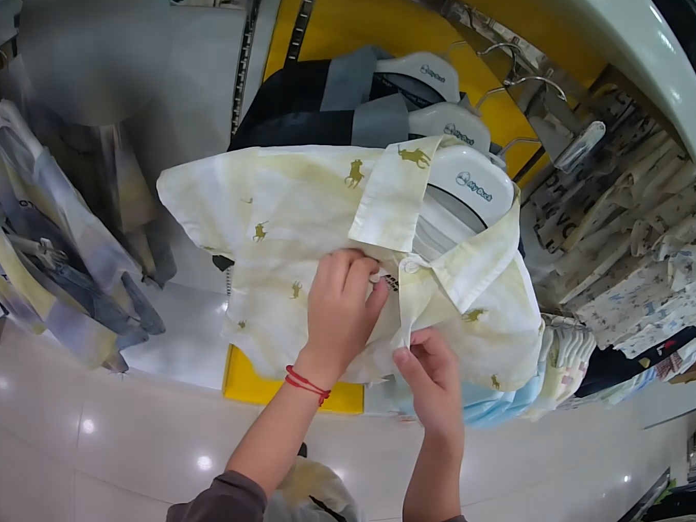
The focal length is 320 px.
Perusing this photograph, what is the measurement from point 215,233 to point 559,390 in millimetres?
924

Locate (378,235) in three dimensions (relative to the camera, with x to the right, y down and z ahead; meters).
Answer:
(0.024, -0.020, 0.253)

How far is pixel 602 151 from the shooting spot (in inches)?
15.99

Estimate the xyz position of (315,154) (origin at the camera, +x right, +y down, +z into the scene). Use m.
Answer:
(-0.024, -0.081, 0.231)

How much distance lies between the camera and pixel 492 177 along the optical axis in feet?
0.700

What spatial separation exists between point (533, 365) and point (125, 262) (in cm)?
57.3

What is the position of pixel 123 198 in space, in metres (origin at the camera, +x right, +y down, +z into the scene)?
(-0.360, -0.100, 0.410)

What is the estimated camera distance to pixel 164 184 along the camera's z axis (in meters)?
0.262

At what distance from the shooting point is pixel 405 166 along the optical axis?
21.7cm

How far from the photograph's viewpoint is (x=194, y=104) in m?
0.464

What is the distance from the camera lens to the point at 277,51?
40.1 cm

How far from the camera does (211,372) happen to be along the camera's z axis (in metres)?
0.954

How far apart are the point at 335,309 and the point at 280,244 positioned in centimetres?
8.6

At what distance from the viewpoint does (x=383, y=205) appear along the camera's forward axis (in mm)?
242

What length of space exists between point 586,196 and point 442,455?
53.3cm

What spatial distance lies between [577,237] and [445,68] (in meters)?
0.401

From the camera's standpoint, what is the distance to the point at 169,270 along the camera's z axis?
75.9cm

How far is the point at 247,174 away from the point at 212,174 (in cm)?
3.6
